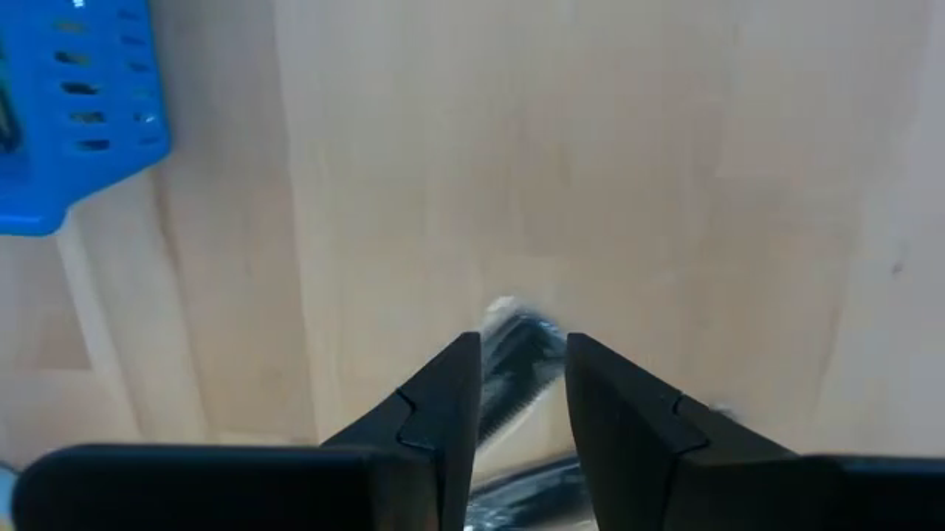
In the camera picture, the vertical way to aim at the blue bin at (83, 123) is up.
The left/right displacement of the blue bin relative to the tool tip is 10.9 cm left.
Projected onto the approach axis, the distance from the fingertips to the blue bin comes to 2.8 cm.
